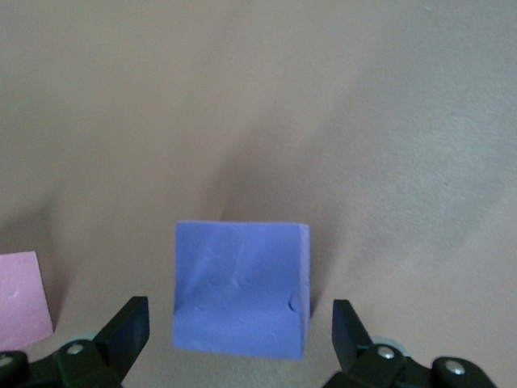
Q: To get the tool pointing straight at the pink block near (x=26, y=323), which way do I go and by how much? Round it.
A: left 6 inches, down 1 inch
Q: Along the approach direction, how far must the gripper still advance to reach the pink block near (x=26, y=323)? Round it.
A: 2 inches
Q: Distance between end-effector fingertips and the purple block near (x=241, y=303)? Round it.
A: 1 inch
